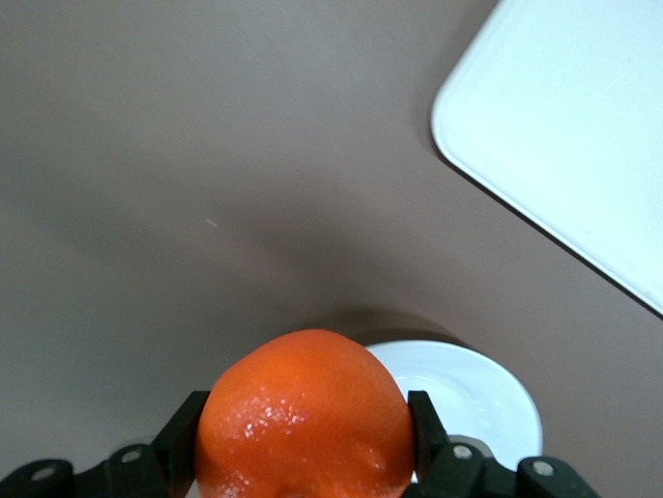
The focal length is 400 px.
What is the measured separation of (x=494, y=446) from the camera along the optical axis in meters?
0.337

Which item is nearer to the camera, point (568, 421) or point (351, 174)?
point (351, 174)

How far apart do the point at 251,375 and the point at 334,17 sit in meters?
0.230

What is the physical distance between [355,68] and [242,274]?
0.548ft

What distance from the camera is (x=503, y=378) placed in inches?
11.89

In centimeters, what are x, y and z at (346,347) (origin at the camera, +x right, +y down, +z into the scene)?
(0.4, 3.4, 14.8)

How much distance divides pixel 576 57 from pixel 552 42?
0.021 m

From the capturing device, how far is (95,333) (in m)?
0.313

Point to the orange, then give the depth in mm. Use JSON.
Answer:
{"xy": [306, 415], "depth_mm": 121}

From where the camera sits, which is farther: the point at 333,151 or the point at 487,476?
the point at 333,151

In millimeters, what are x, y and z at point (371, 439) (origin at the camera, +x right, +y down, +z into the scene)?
(11, 57, 122)

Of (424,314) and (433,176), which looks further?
(424,314)

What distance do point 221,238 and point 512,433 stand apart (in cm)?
27.7

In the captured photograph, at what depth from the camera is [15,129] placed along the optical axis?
0.264 meters

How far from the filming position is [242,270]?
1.000ft

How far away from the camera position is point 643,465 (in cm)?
39.0

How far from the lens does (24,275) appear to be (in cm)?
29.5

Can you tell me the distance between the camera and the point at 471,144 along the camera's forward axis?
28.4cm
